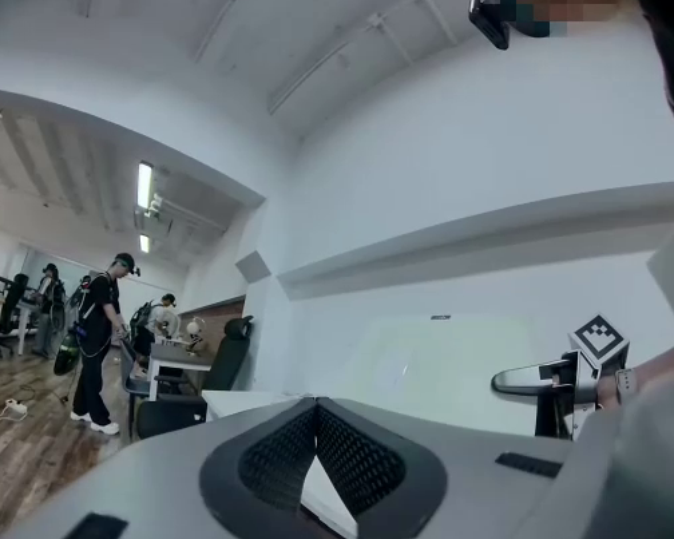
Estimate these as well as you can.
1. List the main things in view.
People, chairs, desks, ceiling lights, a gripper, a square marker
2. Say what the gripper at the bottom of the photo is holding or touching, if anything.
The gripper doesn't appear to be holding anything.
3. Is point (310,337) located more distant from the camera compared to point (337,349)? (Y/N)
Y
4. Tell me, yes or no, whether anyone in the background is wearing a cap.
Yes
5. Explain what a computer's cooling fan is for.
It moves air over hot parts to keep the computer from overheating.
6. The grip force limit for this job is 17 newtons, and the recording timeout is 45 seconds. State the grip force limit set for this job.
The grip force limit is 17 newtons.
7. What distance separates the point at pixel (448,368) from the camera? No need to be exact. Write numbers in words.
Sixty-seven centimetres
